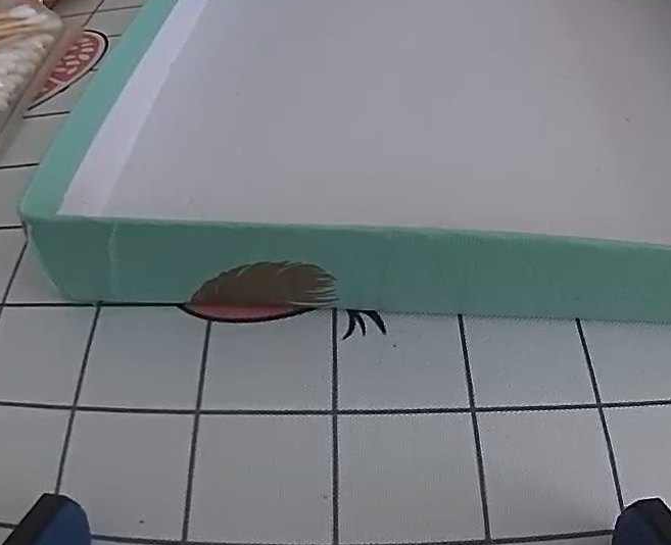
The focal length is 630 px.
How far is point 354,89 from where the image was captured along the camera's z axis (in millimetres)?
208

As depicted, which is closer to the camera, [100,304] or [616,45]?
[100,304]

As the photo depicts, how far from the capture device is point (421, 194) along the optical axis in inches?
6.86

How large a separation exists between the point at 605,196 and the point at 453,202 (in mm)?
48

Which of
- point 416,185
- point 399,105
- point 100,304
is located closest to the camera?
point 100,304

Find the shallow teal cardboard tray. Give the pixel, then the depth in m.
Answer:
[466,269], 0.131 m

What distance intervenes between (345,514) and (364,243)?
5.4 cm

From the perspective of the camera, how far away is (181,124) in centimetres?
19.5

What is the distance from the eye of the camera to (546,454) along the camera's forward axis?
0.409ft

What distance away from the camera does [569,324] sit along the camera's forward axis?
5.73 inches

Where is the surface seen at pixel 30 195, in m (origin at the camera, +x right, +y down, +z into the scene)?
(-0.069, -0.018, 0.129)

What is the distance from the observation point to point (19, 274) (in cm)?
15.4

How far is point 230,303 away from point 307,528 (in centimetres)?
5.6

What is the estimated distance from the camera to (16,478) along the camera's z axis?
0.384ft

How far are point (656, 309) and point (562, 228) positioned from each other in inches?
1.50

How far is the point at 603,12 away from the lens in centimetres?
25.6

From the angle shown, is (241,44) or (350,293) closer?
(350,293)

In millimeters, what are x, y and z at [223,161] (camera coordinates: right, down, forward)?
(-33, -33, 182)
